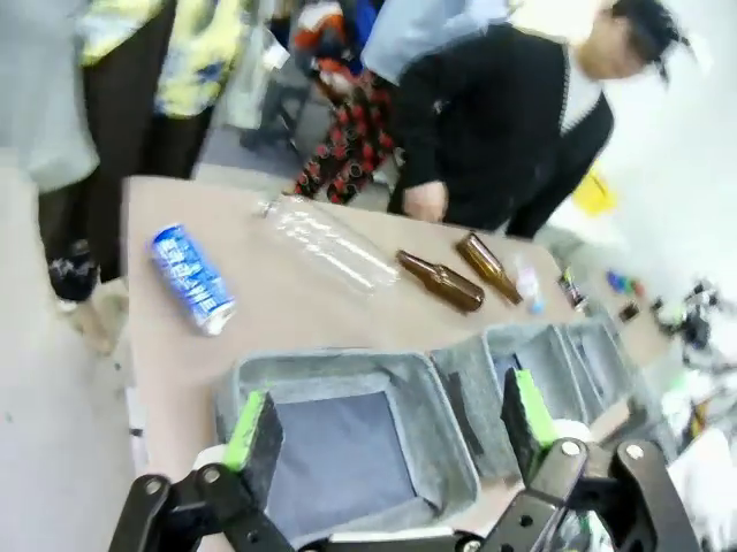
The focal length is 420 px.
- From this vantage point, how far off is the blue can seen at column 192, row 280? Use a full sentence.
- Looking through the camera, the blue can seen at column 192, row 280 is about 0.456 m away.
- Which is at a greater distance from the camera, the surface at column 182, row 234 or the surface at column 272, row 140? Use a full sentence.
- From the camera's viewpoint, the farther of the surface at column 182, row 234 and the surface at column 272, row 140 is the surface at column 272, row 140.
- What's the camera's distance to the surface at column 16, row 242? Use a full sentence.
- From the look of it, the surface at column 16, row 242 is 1.074 m from the camera.
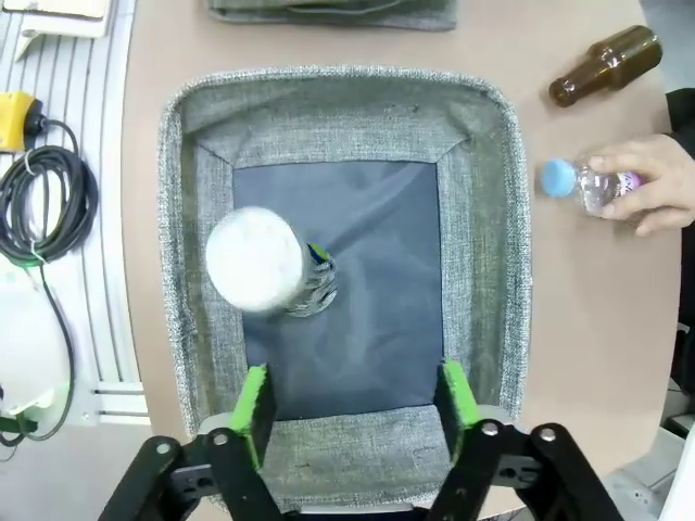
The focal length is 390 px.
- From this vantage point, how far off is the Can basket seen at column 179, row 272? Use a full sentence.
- Looking through the camera, the Can basket seen at column 179, row 272 is about 0.216 m away.
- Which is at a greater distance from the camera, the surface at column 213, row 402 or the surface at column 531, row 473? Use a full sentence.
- From the camera's viewpoint, the farther of the surface at column 213, row 402 and the surface at column 531, row 473 is the surface at column 213, row 402.
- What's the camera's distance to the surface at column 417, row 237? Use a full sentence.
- From the look of it, the surface at column 417, row 237 is 0.303 m from the camera.
